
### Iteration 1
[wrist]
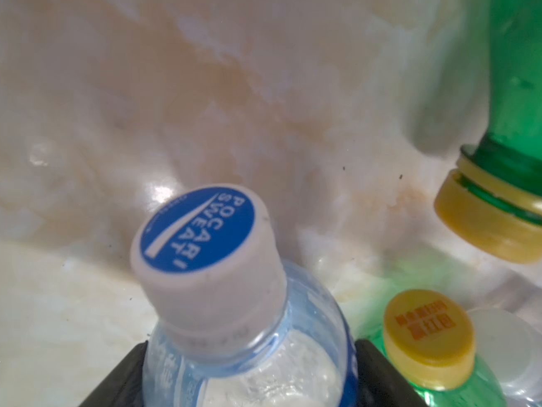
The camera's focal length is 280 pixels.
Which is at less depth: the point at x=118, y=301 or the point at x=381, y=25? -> The point at x=381, y=25.
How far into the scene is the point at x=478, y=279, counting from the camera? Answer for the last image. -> It's about 16.4 cm away.

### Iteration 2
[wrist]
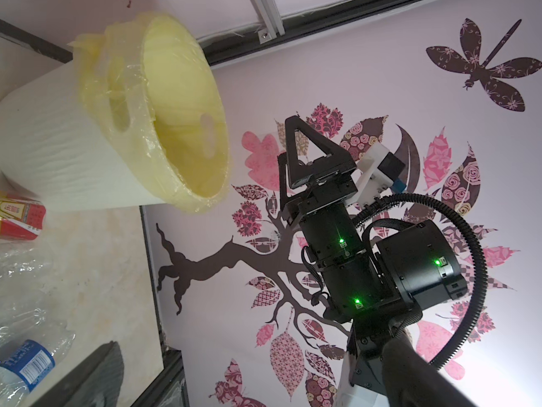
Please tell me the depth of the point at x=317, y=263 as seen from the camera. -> 31.6 cm or so.

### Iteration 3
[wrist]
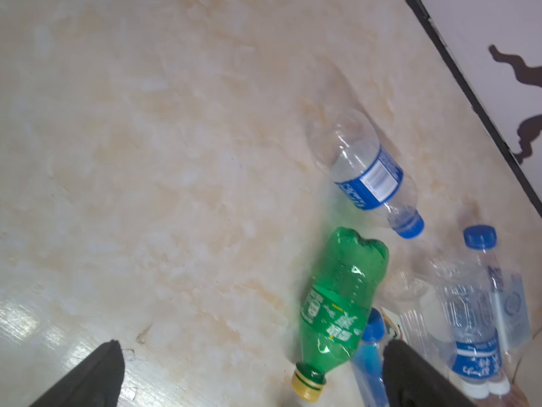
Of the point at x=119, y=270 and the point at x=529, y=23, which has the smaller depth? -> The point at x=119, y=270 is closer to the camera.
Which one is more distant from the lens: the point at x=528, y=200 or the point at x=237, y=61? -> The point at x=528, y=200, by depth.
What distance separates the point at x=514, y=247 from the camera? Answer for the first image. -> Roughly 8.3 cm from the viewpoint.
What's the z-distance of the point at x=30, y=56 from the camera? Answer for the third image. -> 20.5 cm or so.

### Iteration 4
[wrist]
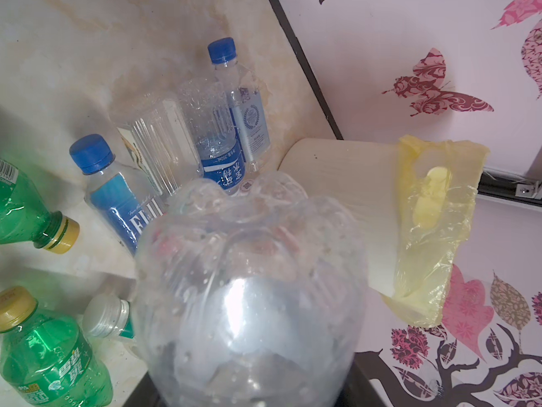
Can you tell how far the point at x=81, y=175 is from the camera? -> Looks like 26.2 cm.
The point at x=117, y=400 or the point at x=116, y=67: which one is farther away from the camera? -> The point at x=117, y=400 is further away.
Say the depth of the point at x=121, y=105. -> It's about 27.8 cm away.

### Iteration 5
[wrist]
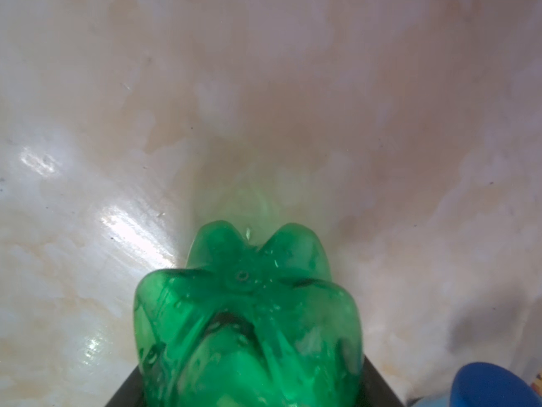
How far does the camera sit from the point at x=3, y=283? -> Roughly 9.7 cm.
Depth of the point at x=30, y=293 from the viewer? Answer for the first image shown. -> Roughly 9.4 cm from the viewpoint.
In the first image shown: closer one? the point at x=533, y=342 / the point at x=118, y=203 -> Looks like the point at x=118, y=203.
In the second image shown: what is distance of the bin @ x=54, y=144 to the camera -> The depth is 35.9 cm.
